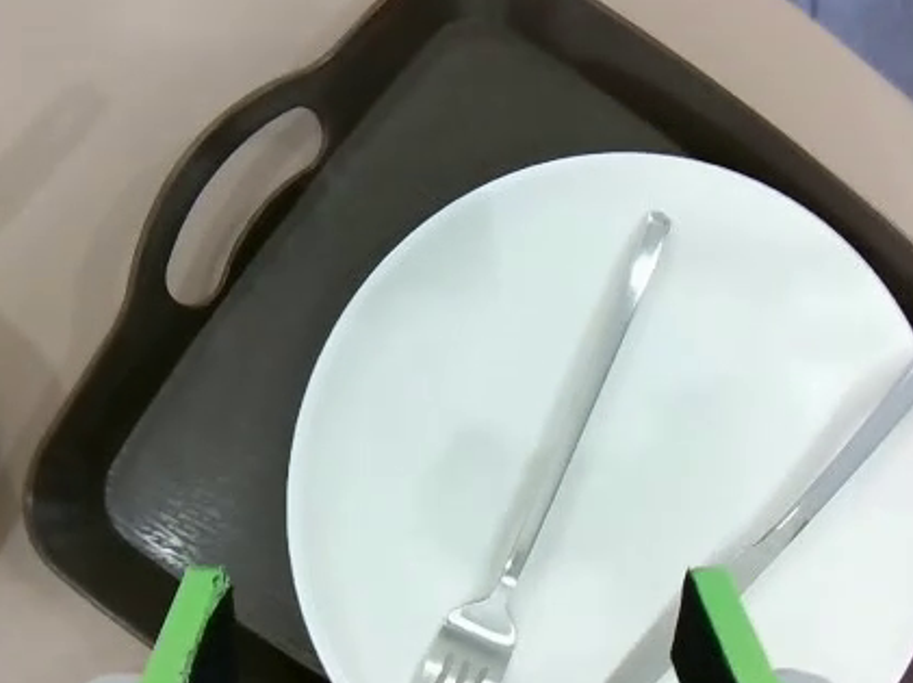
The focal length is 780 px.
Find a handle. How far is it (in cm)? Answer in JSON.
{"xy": [606, 339], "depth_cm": 29.3}
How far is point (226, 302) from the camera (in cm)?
28.4
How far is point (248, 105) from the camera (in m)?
0.255
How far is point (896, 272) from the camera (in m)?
0.310
